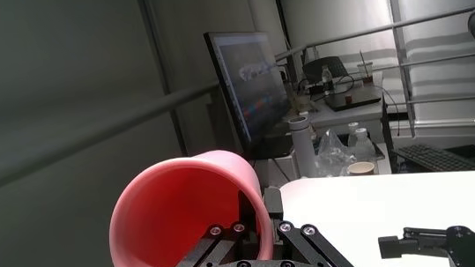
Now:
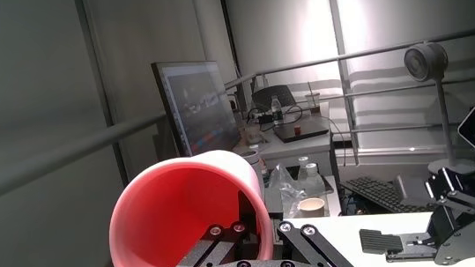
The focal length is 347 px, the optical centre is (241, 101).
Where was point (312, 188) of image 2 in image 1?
[362, 153]
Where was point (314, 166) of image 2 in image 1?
[364, 130]
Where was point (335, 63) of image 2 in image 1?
[390, 32]
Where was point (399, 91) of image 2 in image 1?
[462, 58]
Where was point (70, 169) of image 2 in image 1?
[135, 134]
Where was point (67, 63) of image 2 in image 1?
[127, 37]
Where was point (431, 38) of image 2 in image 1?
out of view
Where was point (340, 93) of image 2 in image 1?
[395, 63]
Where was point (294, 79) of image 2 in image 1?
[346, 50]
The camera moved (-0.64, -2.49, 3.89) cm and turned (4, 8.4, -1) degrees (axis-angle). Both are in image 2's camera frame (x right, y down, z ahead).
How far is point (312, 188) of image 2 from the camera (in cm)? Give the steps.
Same point in image 1: (362, 153)
Lens distortion: small
Without the rotation = (362, 153) rotated by (-4, -8.4, 1) degrees = (307, 177)
Parallax in y = 177 - 188 = -11 px
Pixels from centre = 177 - 101 = 76 px
Depth = (focal length * move down - pixels from centre * move ahead) / parallax = (347 * (-2.49) - 76 * 3.89) / (-11) = (-864.03 - 295.64) / (-11) = -1159.67 / (-11) = 105.4 cm
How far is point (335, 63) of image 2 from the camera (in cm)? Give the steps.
Same point in image 1: (390, 32)
Lens distortion: small
Without the rotation = (390, 32) rotated by (-4, -8.4, 1) degrees = (333, 62)
Parallax in x = 333 - 335 = -2 px, too small to triangulate
Depth by eye ≈ 303.2 cm
